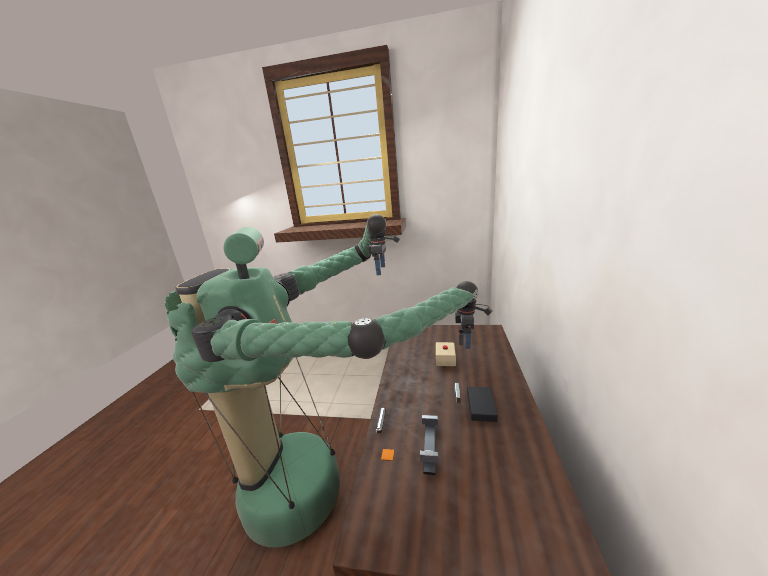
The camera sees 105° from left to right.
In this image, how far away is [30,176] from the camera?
8.728 feet

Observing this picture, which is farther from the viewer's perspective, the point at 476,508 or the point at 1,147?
the point at 1,147

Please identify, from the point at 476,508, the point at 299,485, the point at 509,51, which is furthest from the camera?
the point at 509,51

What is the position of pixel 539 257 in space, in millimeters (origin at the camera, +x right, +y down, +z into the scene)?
(716, -140, 1353)

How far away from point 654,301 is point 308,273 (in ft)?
4.273

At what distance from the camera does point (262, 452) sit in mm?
1495

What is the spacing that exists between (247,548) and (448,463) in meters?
1.307

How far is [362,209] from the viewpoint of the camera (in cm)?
251.1

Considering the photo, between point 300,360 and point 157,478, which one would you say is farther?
point 300,360

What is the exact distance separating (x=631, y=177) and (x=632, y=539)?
0.898 m

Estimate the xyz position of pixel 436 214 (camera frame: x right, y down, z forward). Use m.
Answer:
(0.439, -0.615, 2.459)

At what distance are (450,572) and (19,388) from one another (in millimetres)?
3848

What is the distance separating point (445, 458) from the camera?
2.719ft

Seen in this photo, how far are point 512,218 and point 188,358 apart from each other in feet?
6.009

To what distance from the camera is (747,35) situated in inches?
17.19

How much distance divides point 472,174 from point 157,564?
297.5cm

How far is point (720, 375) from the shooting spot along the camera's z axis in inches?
19.46

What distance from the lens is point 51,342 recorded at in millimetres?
2771

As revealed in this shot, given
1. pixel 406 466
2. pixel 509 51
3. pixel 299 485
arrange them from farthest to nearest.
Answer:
pixel 509 51 > pixel 299 485 > pixel 406 466

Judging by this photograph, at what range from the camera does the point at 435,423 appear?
0.923m

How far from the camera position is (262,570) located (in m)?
1.344

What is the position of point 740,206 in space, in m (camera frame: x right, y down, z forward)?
(0.550, -0.126, 0.454)

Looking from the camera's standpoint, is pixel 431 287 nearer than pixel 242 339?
No
